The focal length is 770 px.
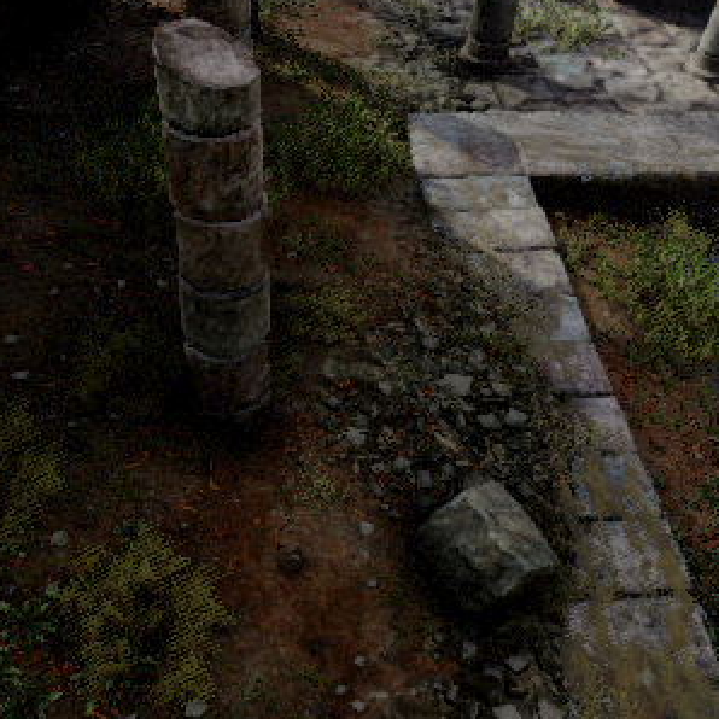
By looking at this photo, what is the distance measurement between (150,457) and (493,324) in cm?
348

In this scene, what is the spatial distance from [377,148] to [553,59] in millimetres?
4676

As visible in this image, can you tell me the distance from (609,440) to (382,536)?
7.64 ft

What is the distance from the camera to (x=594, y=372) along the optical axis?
6924 millimetres

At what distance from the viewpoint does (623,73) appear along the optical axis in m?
11.6

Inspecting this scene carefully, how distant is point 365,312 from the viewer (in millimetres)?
6756

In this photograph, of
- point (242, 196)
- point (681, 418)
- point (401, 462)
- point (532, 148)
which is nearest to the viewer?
point (242, 196)

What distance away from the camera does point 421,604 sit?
489 cm

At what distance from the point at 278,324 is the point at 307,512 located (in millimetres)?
1958

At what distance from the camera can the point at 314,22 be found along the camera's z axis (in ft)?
37.9

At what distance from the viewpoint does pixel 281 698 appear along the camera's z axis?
13.9ft

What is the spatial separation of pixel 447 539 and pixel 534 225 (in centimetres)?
435

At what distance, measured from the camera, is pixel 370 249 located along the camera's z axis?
7627 millimetres

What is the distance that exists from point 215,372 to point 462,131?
560 cm

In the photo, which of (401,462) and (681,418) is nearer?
(401,462)

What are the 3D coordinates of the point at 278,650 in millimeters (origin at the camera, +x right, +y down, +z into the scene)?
(-474, 1719, 4421)

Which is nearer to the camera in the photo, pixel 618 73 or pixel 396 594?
pixel 396 594

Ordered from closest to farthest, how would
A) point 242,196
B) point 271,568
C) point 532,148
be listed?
point 242,196, point 271,568, point 532,148

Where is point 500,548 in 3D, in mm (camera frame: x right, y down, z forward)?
(883, 1198, 4757)

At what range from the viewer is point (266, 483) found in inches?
205

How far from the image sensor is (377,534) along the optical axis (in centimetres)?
515

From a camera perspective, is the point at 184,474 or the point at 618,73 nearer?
the point at 184,474

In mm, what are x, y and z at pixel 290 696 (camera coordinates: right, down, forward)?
(-392, 1930, 4273)
